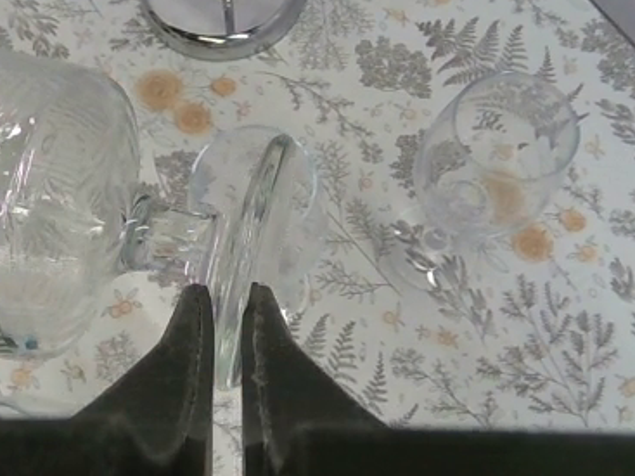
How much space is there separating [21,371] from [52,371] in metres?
0.023

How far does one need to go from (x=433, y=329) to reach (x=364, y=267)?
67 millimetres

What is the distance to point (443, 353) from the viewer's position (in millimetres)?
503

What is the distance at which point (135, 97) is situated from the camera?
55.7 cm

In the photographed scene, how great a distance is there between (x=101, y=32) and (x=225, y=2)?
11.5 cm

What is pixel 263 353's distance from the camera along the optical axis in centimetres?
10.1

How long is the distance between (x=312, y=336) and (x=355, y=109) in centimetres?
19.1

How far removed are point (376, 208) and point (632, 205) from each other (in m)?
0.196

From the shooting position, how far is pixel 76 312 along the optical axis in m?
0.135

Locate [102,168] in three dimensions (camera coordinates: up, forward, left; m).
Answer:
(0.014, 0.131, 0.043)

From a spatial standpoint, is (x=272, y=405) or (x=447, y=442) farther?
(x=272, y=405)

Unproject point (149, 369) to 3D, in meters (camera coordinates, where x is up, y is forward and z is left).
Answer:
(-0.019, 0.095, 0.024)

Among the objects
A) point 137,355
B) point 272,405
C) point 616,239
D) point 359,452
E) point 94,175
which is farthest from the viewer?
point 616,239

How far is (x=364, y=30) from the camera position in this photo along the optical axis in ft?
1.935

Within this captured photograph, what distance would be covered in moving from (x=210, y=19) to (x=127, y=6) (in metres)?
0.086

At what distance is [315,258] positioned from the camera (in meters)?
0.519

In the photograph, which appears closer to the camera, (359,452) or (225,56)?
(359,452)

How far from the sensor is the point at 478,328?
0.511 m

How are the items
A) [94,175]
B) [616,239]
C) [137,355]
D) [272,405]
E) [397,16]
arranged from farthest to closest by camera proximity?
1. [397,16]
2. [616,239]
3. [137,355]
4. [94,175]
5. [272,405]

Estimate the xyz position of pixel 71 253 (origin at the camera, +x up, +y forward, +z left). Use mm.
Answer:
(-3, 127, 47)

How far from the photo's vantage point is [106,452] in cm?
3.5

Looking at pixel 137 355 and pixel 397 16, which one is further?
pixel 397 16

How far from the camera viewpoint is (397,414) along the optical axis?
1.599ft
